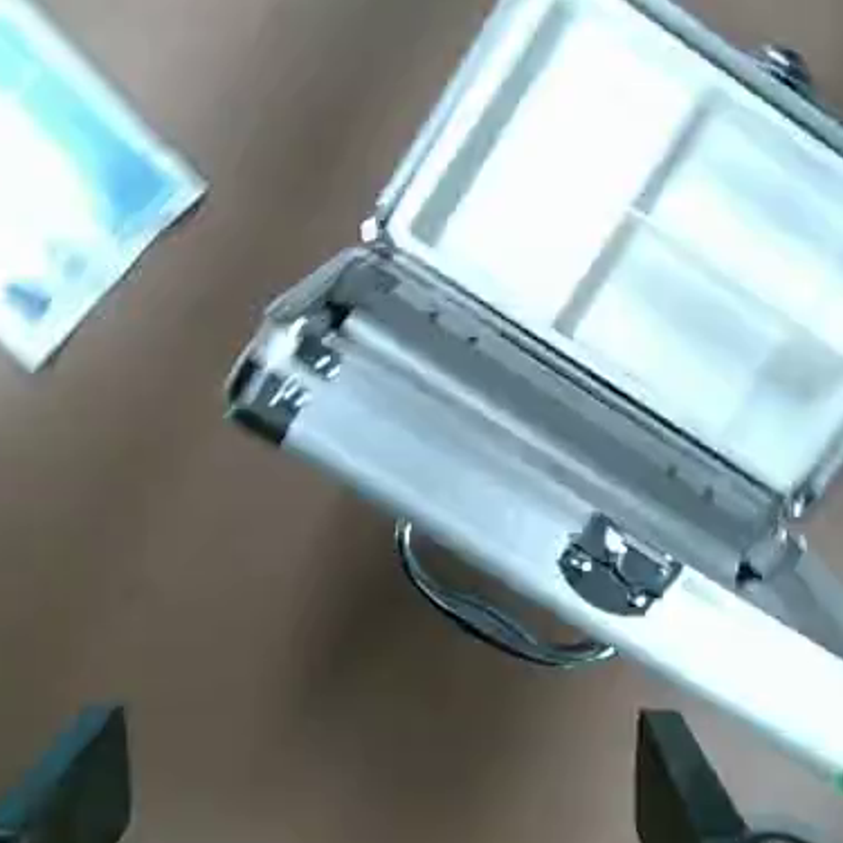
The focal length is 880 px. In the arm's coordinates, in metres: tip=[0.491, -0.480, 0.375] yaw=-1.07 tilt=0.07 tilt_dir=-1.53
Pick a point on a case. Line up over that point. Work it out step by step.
Case: at (637, 293)
Going straight down, the gripper lands at: (389, 425)
Error right in the image ~ 0.125 m
Error up in the image ~ 0.077 m
Image right, in the arm's axes = (cos(yaw), sin(yaw)) = (cos(-1.07), sin(-1.07)) = (0.480, -0.877)
Image up, in the arm's axes = (-sin(yaw), cos(yaw)) = (0.877, 0.480)
Move = error right * image right + error up * image up = 0.125 * (0.480, -0.877) + 0.077 * (0.877, 0.480) = (0.128, -0.073) m
New position = tip + move = (0.491, -0.480) + (0.128, -0.073) = (0.619, -0.553) m
Length of the move = sqrt(0.128**2 + (-0.073)**2) = 0.147 m
Lined up already (within 0.02 m)? 0.147 >= 0.02, so no
